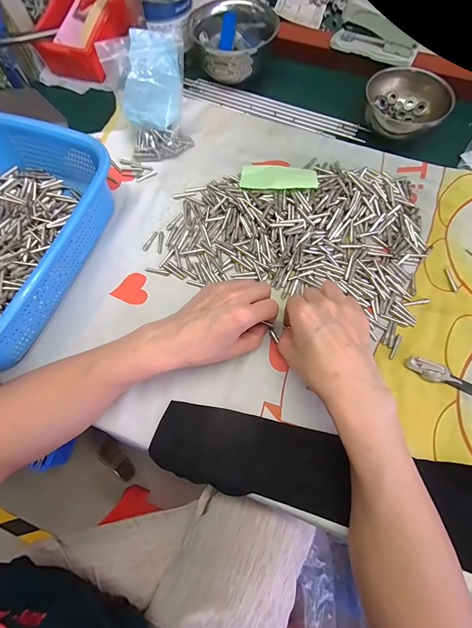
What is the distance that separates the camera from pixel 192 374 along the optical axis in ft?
0.997

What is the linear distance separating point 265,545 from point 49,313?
1.159ft

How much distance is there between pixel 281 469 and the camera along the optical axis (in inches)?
10.57

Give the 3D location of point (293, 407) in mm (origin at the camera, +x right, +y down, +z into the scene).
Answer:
(57, 92, 289)

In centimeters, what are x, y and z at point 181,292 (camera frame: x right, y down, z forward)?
(-6.3, -2.5, 33.9)

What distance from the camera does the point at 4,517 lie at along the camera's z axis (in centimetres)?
95.3

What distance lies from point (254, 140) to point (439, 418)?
40.8 cm

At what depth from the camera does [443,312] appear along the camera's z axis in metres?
0.320

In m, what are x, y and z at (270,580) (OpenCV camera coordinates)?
(0.038, 0.293, 0.326)

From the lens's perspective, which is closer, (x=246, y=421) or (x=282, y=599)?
(x=246, y=421)

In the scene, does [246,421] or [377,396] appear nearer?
[377,396]

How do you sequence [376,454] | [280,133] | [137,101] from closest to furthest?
[376,454]
[137,101]
[280,133]

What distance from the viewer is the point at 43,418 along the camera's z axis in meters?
0.256

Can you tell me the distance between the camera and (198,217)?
37.2 centimetres

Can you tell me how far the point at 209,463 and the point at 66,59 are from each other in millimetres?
591

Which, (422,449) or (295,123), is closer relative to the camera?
(422,449)

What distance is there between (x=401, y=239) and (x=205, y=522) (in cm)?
42.5

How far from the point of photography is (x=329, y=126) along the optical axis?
0.422 m

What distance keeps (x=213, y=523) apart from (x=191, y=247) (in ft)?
1.123

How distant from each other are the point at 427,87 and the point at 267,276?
335mm

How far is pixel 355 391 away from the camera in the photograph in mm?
218

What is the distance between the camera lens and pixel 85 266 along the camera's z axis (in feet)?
1.158

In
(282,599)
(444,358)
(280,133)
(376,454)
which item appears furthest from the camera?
(280,133)
